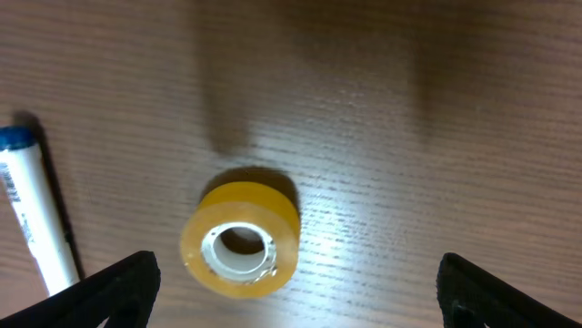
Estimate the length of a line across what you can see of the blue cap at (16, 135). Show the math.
Actual size ≈ 1.0 cm
Edges: (16, 125), (18, 148)
Apparent size = sqrt((18 - 16)^2 + (148 - 125)^2) = 23 px
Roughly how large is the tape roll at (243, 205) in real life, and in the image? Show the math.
Actual size ≈ 5.2 cm
Edges: (181, 240), (298, 240)
Apparent size = 298 - 181 = 117 px
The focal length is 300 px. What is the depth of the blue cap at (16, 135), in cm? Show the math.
Depth = focal length * actual size / apparent size = 300 * 1.0 / 23 = 13.0 cm
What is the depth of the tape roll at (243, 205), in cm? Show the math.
Depth = focal length * actual size / apparent size = 300 * 5.2 / 117 = 13.3 cm
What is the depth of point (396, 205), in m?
0.139
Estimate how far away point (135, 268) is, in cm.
8.8
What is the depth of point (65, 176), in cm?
14.4
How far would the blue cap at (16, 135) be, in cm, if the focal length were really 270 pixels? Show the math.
Depth = focal length * actual size / apparent size = 270 * 1.0 / 23 = 11.7 cm
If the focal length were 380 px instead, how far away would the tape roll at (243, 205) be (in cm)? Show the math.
Depth = focal length * actual size / apparent size = 380 * 5.2 / 117 = 16.9 cm
